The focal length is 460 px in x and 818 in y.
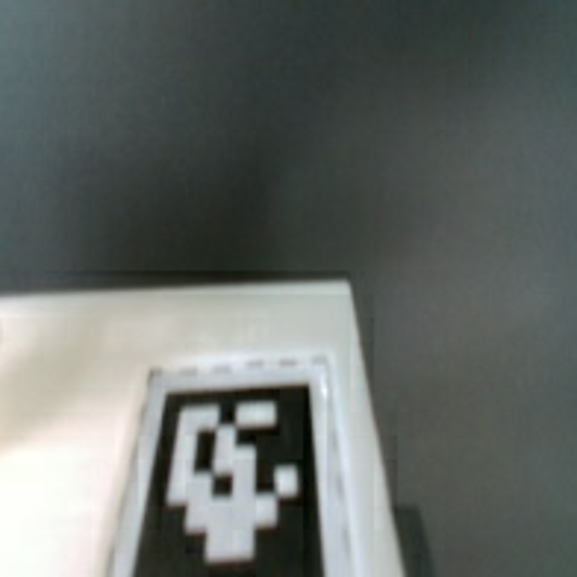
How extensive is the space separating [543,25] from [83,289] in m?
0.118

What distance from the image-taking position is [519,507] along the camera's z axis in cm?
13.8

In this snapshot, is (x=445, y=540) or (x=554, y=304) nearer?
(x=554, y=304)

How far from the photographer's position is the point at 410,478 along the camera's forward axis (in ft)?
0.450

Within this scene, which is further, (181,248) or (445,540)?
(445,540)

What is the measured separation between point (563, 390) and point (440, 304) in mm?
38

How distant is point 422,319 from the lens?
0.406 ft

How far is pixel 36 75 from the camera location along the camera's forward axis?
0.360 feet

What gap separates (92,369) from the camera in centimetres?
9.6

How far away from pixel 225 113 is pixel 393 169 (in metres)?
0.041

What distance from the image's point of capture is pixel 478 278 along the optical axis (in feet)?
0.394

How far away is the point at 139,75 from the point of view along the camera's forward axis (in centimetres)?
10.9

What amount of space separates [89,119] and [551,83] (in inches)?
4.27

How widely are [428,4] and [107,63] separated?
2.90 inches

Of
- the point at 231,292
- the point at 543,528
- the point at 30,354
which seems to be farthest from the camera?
the point at 543,528

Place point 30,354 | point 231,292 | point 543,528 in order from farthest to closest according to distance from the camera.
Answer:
1. point 543,528
2. point 231,292
3. point 30,354

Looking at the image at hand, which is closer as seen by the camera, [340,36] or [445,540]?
[340,36]

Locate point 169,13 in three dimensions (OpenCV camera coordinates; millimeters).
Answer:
(-27, -35, 106)

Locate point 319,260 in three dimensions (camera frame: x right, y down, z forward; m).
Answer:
(0.008, -0.004, 0.120)

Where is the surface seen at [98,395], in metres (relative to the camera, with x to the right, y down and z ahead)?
(-0.037, 0.012, 0.090)

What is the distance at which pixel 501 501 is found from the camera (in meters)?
0.138

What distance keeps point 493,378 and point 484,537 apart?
0.105 ft

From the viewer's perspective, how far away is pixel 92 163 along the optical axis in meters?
0.115
